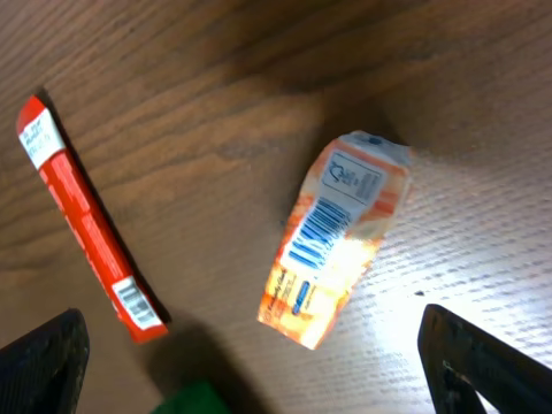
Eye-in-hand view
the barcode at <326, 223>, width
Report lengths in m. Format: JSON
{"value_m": 0.012}
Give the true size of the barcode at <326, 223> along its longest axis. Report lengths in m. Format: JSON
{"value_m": 0.024}
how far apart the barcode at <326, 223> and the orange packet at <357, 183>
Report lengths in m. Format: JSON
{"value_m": 0.016}
